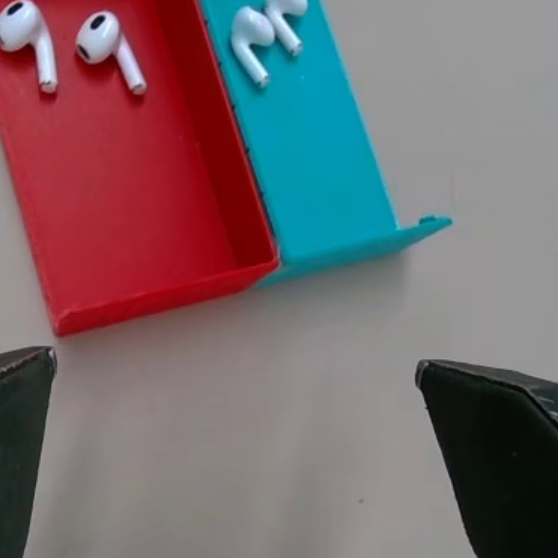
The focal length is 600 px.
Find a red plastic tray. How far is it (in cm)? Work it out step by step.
Pixel: (142, 206)
Edges: (8, 159), (228, 97)
Span in the image = √((228 − 8)² + (159 − 97)²) = 229 px
Physical span ≈ 7.7 cm
Distance = focal length × physical span ÷ span in the image = 600 × 7.7 ÷ 229 = 20.2 cm
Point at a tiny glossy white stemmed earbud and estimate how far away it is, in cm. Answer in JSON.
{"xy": [18, 26], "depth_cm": 19.6}
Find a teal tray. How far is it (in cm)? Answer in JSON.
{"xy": [303, 127], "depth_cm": 23.3}
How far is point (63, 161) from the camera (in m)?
0.205
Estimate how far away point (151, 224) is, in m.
0.209
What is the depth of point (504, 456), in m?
0.078
